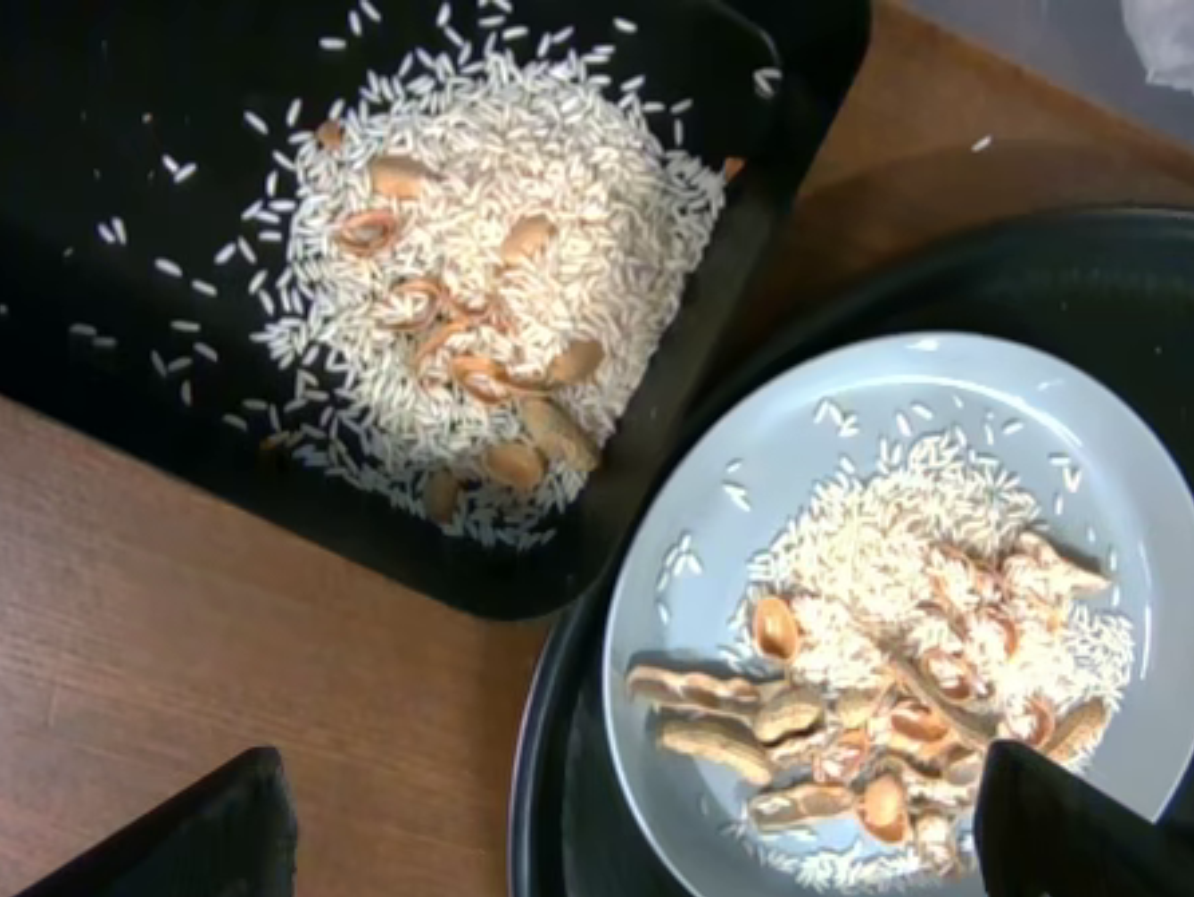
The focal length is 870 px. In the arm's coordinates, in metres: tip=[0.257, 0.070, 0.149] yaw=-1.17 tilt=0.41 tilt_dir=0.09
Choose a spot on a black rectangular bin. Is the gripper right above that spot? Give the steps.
Black rectangular bin: at (52, 215)
Spot straight below the gripper: (574, 587)
Error right in the picture ≈ -0.134 m
Error up in the picture ≈ 0.092 m
Picture right, in the arm's axes = (cos(yaw), sin(yaw)) = (cos(-1.17), sin(-1.17)) = (0.390, -0.921)
Picture up, in the arm's axes = (-sin(yaw), cos(yaw)) = (0.921, 0.390)
Move = error right · picture right + error up · picture up = -0.134 · (0.390, -0.921) + 0.092 · (0.921, 0.390) = (0.032, 0.159) m
Goal = tip + move = (0.257, 0.070) + (0.032, 0.159) = (0.289, 0.229) m
Distance to move = √(0.032² + 0.159²) = 0.162 m
Lined up (within 0.02 m)? 0.162 ≥ 0.02, so no
